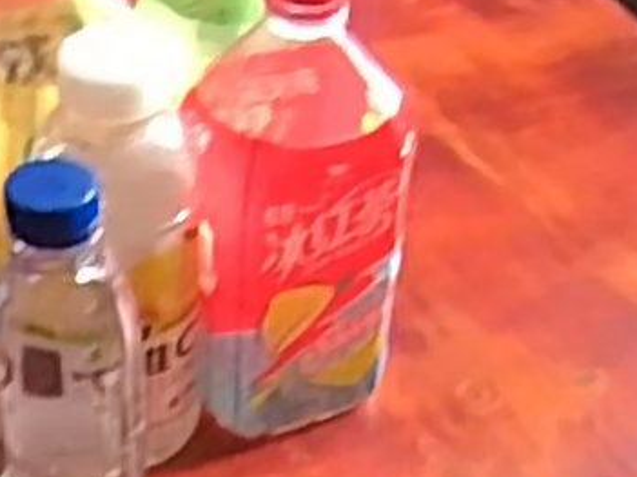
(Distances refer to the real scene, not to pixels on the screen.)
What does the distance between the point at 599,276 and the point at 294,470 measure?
0.206 meters

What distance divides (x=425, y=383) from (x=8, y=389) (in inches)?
8.86

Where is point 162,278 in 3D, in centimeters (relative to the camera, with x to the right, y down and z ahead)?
(-6.0, 1.5, 49.1)

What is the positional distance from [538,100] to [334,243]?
1.058 feet

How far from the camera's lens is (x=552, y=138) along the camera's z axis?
0.765m

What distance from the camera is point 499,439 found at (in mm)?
591

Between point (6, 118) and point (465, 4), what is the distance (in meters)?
0.459

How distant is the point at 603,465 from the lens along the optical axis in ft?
1.903

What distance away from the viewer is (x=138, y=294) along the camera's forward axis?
1.578 ft

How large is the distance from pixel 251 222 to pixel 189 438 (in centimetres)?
12.5

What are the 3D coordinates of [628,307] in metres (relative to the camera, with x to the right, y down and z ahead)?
(0.156, 0.035, 0.660)

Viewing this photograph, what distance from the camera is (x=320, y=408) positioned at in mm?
571

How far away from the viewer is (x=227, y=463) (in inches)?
22.47

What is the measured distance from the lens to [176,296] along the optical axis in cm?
50.4

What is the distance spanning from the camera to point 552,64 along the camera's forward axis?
32.75 inches

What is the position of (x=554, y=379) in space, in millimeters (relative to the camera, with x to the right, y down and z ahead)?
(113, 68, 625)

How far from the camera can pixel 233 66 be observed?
0.507 meters

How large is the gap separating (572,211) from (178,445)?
0.888 feet
